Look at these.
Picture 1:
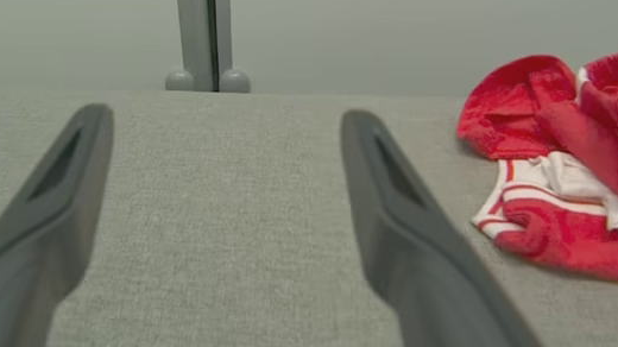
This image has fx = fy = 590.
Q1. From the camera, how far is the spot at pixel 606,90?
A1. Approximately 0.37 metres

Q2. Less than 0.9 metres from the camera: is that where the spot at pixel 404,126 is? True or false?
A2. True

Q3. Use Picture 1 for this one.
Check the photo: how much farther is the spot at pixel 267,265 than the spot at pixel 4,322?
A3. Approximately 0.21 metres

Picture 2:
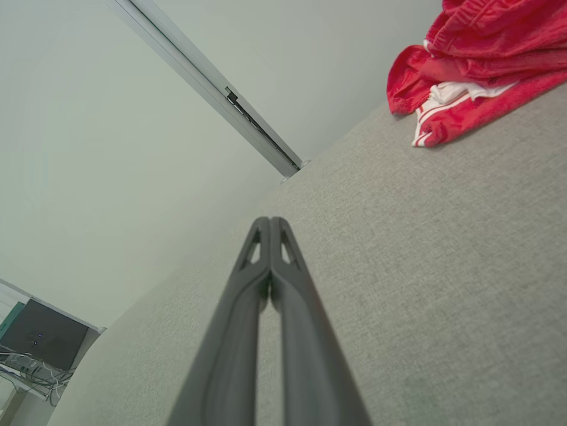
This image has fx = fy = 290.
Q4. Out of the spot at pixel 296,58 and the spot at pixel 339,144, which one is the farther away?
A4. The spot at pixel 296,58

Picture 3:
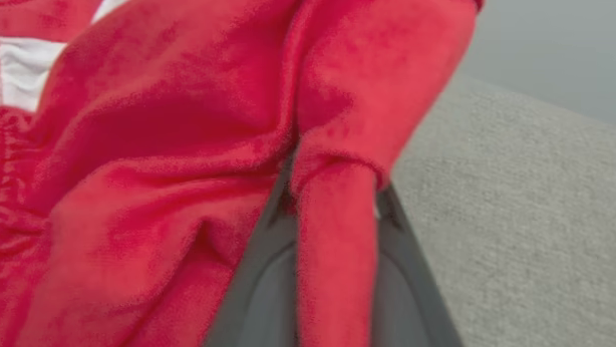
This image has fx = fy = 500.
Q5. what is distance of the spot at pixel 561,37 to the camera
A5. Approximately 0.48 metres

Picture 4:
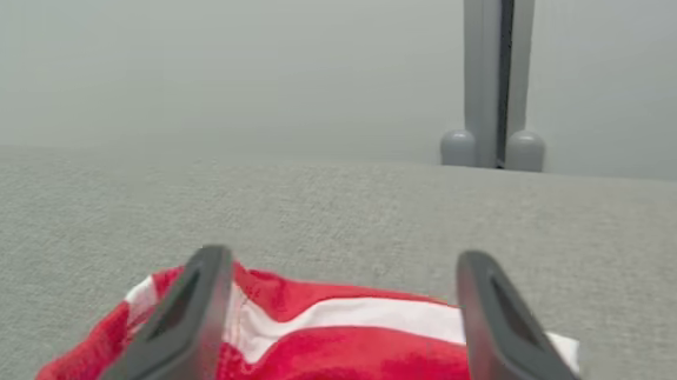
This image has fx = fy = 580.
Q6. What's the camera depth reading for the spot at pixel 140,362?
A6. Approximately 0.08 metres

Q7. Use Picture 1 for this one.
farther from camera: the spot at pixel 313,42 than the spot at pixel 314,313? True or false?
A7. True

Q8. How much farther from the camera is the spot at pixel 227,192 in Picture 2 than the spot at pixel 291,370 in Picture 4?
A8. 0.61 metres

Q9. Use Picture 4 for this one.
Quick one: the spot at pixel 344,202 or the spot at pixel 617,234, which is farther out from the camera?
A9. The spot at pixel 344,202

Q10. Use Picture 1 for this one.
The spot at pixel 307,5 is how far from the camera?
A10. Approximately 0.68 metres

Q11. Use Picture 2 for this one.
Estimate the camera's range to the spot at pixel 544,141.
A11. Approximately 0.19 metres

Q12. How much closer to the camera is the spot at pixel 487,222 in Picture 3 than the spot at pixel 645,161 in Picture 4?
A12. 0.40 metres

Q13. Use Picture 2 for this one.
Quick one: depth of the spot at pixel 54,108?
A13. Approximately 0.64 metres

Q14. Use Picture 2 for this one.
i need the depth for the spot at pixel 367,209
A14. Approximately 0.27 metres

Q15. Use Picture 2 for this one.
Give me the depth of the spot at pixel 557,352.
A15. Approximately 0.13 metres

